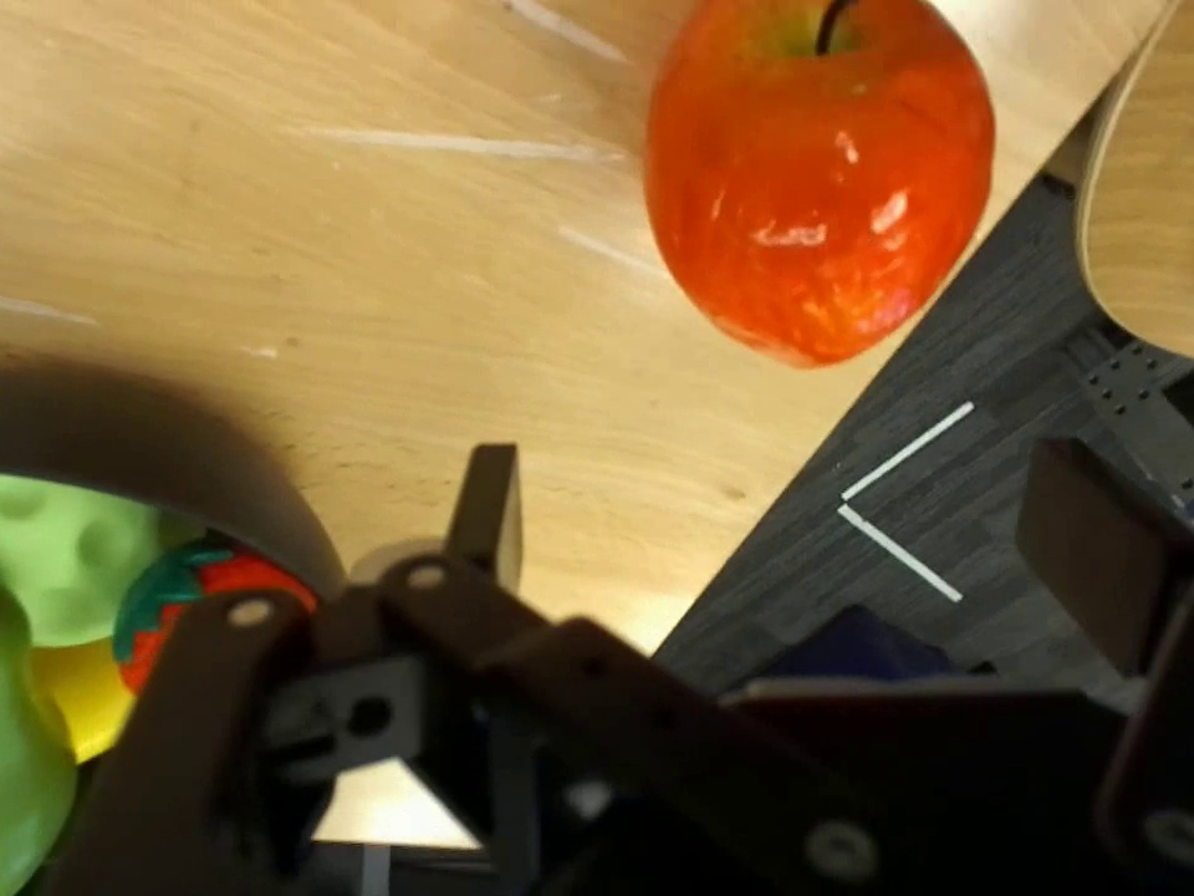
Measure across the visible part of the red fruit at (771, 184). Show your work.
Physical size ~ 6.7 cm
Edge pixels: (644, 184), (990, 184)
Size in the image = 990 - 644 = 346 px
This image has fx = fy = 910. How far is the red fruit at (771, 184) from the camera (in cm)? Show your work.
Depth = focal length * physical size / size in the image = 910 * 6.7 / 346 = 17.6 cm
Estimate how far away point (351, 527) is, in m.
0.295
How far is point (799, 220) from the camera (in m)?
0.166
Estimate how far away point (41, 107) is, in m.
0.203
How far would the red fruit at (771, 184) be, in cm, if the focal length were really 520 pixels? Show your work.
Depth = focal length * physical size / size in the image = 520 * 6.7 / 346 = 10.1 cm
